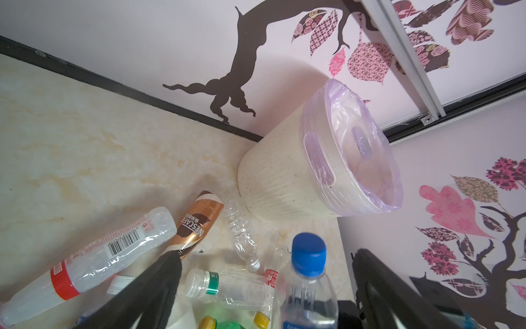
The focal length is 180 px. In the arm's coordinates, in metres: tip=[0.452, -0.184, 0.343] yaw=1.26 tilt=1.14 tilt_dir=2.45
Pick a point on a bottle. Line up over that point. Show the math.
Bottle: at (305, 302)
Spot straight below the gripper: (140, 272)
Gap right in the image ~ 0.078 m
Gap up in the image ~ -0.023 m
Image right, in the arm's axes = (cos(yaw), sin(yaw)) = (cos(1.26), sin(1.26)) = (0.306, 0.952)
Image up, in the arm's axes = (-sin(yaw), cos(yaw)) = (-0.952, 0.306)
Move = gap right * image right + gap up * image up = 0.078 * (0.306, 0.952) + (-0.023) * (-0.952, 0.306) = (0.046, 0.067) m
New position = tip + move = (0.452, -0.184) + (0.046, 0.067) = (0.498, -0.117) m
Distance to move = sqrt(0.046**2 + 0.067**2) = 0.081 m
Lined up to begin with (within 0.02 m)? 0.081 >= 0.02, so no
